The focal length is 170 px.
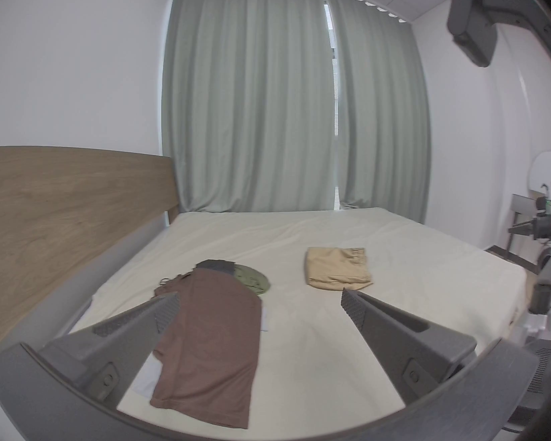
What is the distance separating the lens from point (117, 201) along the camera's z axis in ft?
1.871

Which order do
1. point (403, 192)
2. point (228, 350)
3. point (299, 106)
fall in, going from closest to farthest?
point (228, 350)
point (299, 106)
point (403, 192)

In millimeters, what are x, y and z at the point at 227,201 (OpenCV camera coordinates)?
(-405, -157, 1422)

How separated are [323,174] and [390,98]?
115.2cm

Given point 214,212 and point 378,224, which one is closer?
point 378,224

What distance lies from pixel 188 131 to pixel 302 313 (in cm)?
141.5

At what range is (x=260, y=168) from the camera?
1400mm

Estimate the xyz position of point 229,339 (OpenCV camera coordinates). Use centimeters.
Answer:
(-9.2, 25.5, 32.2)

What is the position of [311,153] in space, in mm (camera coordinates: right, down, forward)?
(317, -580, 1438)

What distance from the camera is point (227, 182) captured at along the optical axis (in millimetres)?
1385

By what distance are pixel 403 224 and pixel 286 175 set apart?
3.369 feet

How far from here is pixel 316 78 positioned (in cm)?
124.5

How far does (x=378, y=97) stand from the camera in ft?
4.496

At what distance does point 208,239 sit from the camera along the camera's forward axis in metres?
0.875

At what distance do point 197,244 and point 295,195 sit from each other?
0.993m

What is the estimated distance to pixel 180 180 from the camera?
1.255 metres

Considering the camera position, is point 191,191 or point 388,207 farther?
point 388,207

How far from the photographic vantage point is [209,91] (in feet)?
3.623

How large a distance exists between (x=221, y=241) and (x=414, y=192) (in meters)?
2.140

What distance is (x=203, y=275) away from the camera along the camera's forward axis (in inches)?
19.38

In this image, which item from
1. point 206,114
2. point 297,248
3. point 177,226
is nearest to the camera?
point 297,248

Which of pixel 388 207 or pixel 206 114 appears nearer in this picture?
pixel 206 114

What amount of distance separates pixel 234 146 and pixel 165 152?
57.6 centimetres
